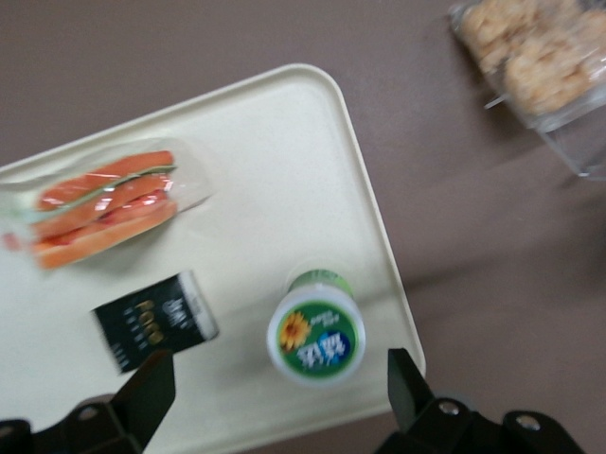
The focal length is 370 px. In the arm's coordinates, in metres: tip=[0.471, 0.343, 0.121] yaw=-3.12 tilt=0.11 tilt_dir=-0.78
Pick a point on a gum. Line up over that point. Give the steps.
Gum: pixel (315, 336)
Where the gripper would land: (295, 323)
Gap right in the image ≈ 0.011 m
Gap up in the image ≈ -0.007 m
Image right, in the arm's axes = (cos(yaw), sin(yaw)) = (cos(-3.12), sin(-3.12)) = (-1.000, -0.022)
Image up, in the arm's axes = (-sin(yaw), cos(yaw)) = (0.022, -1.000)
Move = gap right × image right + gap up × image up = 0.011 × (-1.000, -0.022) + (-0.007) × (0.022, -1.000) = (-0.011, 0.007) m
Target = tip + move = (0.471, 0.343) + (-0.011, 0.007) = (0.460, 0.350) m
Distance to move = √((-0.011)² + 0.007²) = 0.013 m
Lined up before the move (within 0.02 m)? 0.013 < 0.02, so yes
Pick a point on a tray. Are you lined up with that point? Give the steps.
Tray: pixel (265, 170)
Where the gripper would land: (295, 323)
Gap right in the image ≈ -0.031 m
Gap up in the image ≈ 0.092 m
Image right, in the arm's axes = (cos(yaw), sin(yaw)) = (cos(-3.12), sin(-3.12)) = (-1.000, -0.022)
Image up, in the arm's axes = (-sin(yaw), cos(yaw)) = (0.022, -1.000)
Move = gap right × image right + gap up × image up = -0.031 × (-1.000, -0.022) + 0.092 × (0.022, -1.000) = (0.033, -0.091) m
Target = tip + move = (0.471, 0.343) + (0.033, -0.091) = (0.504, 0.252) m
Distance to move = √(0.033² + (-0.091)²) = 0.097 m
Lined up (within 0.02 m)? 0.097 ≥ 0.02, so no
